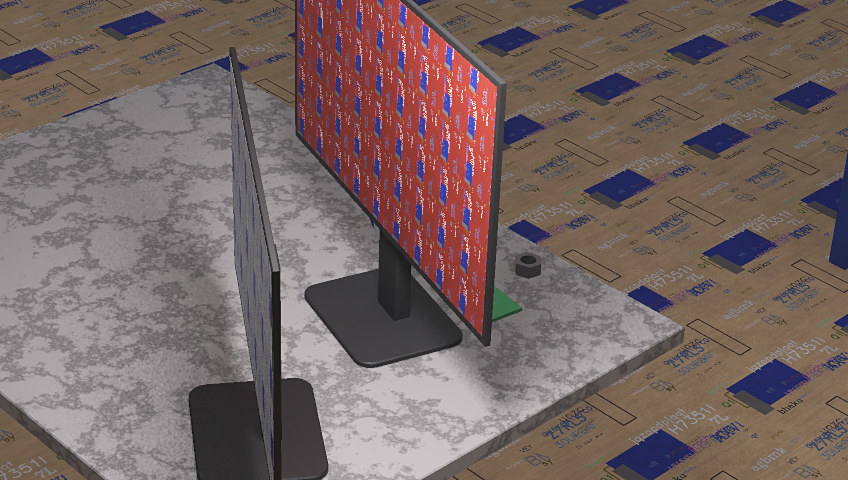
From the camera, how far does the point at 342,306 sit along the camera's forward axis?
2779 millimetres

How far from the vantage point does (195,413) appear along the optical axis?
2.55m

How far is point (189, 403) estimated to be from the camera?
2570mm

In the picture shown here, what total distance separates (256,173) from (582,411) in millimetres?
1676

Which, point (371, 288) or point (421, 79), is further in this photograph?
point (371, 288)

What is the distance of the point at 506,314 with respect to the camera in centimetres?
278.5

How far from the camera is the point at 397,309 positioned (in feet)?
9.00

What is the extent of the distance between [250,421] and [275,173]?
2.231 ft

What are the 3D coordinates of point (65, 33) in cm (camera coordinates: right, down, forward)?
(-97.2, -56.0, 515.0)

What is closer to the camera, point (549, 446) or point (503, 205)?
point (549, 446)

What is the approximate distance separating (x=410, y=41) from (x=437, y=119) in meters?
0.11

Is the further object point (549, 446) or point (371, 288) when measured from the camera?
point (549, 446)

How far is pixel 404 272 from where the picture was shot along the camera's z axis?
2.71 m

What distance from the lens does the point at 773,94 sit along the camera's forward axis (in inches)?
196.13

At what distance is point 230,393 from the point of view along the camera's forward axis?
2.59m

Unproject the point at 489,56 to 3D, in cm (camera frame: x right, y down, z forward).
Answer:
(17.6, -49.4, 511.6)

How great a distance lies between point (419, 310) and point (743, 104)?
2.35 metres
